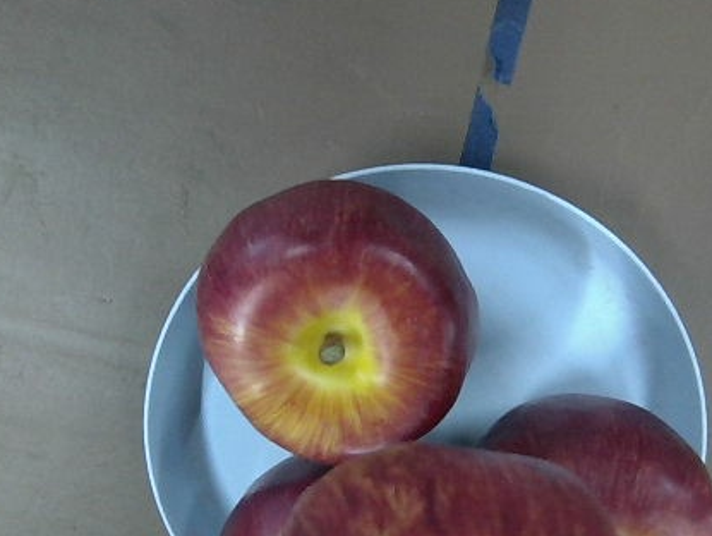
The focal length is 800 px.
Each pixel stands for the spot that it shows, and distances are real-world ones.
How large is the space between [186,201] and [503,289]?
0.360 ft

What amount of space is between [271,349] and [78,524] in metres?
0.148

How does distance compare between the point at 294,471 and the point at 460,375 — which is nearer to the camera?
the point at 460,375

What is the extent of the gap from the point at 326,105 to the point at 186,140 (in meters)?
0.048

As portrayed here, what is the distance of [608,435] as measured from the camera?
0.691ft

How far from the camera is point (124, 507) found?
0.293 meters

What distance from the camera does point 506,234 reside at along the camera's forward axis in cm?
25.5

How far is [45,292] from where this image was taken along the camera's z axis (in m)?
0.280

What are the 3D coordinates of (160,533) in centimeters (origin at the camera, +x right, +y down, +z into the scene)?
(-7.3, 9.9, 29.4)

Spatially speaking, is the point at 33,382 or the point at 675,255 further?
the point at 33,382

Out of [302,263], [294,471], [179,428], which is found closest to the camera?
[302,263]

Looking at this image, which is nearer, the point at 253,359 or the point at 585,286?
the point at 253,359

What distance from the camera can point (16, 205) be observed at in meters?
0.276

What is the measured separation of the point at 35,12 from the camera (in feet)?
0.865

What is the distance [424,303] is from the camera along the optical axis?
19.9 centimetres

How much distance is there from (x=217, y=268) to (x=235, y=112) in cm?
7.6

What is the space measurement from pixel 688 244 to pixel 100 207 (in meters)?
0.195

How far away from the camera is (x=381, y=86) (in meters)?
0.257

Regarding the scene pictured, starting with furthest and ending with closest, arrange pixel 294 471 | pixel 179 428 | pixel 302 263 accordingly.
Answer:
pixel 179 428
pixel 294 471
pixel 302 263

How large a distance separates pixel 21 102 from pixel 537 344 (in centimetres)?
18.9

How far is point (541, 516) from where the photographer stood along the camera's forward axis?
0.366 ft

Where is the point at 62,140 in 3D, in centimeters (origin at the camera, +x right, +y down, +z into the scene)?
(-9.8, -4.2, 27.0)

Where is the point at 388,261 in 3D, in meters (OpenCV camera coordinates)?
(0.008, -0.001, 0.198)
